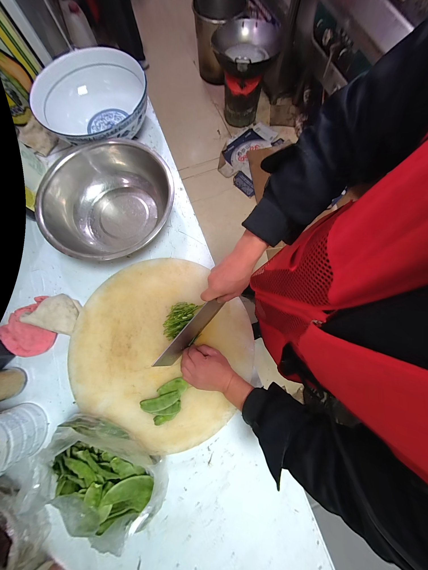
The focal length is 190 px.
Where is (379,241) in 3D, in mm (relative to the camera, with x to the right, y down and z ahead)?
(168, -45, 194)

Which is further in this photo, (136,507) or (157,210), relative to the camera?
(157,210)

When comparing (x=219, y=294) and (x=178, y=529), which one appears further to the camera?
(x=178, y=529)

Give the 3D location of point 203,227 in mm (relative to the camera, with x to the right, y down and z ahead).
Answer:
(-85, -469, 1561)

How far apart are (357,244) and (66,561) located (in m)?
0.88

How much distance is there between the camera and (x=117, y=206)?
2.084 ft

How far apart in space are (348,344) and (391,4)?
161.9 cm

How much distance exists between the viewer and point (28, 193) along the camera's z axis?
22.92 inches

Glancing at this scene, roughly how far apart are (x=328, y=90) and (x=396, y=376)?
6.313 feet

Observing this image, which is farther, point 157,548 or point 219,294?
point 157,548

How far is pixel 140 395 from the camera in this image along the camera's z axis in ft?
1.51

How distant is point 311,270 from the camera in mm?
299

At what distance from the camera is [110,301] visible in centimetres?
51.2

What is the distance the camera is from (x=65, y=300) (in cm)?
53.4

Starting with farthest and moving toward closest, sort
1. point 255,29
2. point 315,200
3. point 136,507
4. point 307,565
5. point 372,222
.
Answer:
1. point 255,29
2. point 307,565
3. point 136,507
4. point 315,200
5. point 372,222

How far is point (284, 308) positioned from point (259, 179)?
1547mm

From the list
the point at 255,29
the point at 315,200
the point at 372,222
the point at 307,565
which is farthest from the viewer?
the point at 255,29

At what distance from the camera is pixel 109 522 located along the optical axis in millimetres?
370

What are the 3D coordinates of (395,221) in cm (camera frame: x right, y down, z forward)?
(16.7, -5.9, 17.6)

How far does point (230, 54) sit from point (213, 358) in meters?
2.08

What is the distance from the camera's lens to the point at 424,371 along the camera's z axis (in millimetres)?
144

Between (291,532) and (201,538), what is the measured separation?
8.26 inches

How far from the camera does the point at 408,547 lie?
14.9 centimetres
